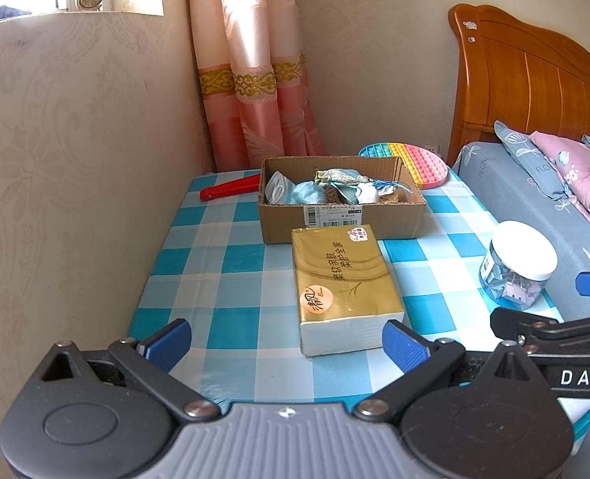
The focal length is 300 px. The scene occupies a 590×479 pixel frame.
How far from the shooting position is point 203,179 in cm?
58.8

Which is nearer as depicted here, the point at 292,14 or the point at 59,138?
the point at 59,138

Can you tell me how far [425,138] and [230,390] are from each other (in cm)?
133.4

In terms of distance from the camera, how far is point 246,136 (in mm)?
644

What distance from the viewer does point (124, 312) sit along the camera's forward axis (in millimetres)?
306

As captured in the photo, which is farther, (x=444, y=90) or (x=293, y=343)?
(x=444, y=90)

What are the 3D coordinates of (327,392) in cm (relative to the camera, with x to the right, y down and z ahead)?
(3.1, 14.2, 24.7)

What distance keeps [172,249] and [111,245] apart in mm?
129

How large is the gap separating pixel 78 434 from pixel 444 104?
57.04 inches

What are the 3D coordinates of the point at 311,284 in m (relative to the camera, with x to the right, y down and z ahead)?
(0.015, 0.042, 0.272)

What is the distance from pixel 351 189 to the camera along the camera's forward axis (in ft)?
1.388

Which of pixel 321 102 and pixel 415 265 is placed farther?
pixel 321 102

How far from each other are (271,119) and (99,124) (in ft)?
1.306

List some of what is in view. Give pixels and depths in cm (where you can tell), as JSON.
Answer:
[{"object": "white lid", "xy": [521, 263], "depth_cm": 26.0}, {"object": "cardboard box", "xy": [341, 223]}, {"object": "round rainbow pop toy", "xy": [413, 165]}, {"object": "gold tissue pack", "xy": [344, 286], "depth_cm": 26.7}]

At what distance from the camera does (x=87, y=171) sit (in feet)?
0.810

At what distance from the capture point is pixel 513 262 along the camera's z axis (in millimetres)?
267

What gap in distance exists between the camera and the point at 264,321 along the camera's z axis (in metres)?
0.315

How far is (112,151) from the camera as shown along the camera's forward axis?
11.56 inches
